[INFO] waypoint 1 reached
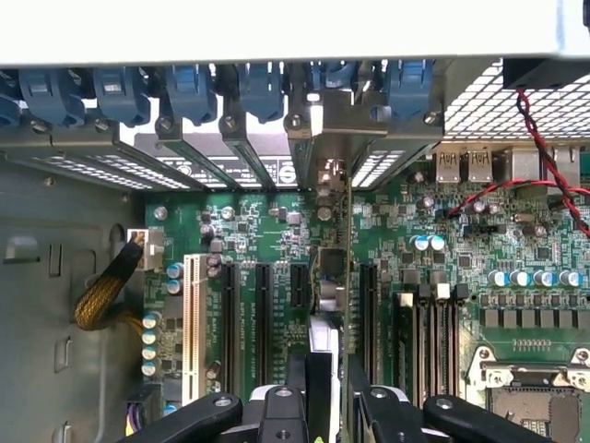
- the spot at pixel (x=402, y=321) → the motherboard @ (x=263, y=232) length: 4 in
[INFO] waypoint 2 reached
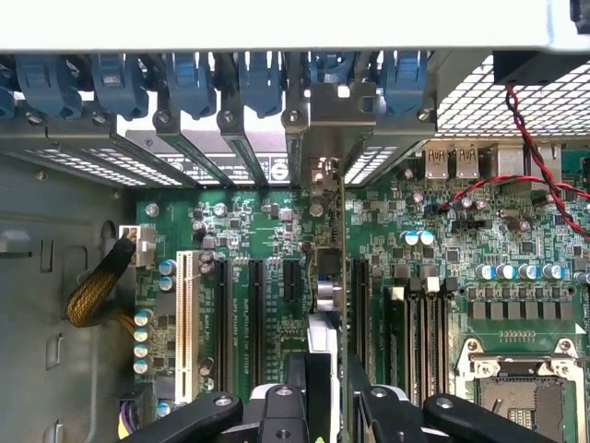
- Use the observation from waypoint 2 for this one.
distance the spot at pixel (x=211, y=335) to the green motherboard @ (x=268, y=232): 3 in
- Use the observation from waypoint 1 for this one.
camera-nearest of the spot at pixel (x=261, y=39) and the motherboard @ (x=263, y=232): The spot at pixel (x=261, y=39)
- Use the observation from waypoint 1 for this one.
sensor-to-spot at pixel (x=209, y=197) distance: 9 in
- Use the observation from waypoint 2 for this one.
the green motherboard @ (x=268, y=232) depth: 9 in
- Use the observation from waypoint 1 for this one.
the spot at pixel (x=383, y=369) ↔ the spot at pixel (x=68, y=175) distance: 8 in
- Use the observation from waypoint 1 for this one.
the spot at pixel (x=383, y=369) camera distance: 8 in
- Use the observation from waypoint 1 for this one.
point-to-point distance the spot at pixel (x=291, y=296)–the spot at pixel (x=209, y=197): 3 in
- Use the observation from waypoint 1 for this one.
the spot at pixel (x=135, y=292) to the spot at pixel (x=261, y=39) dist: 7 in
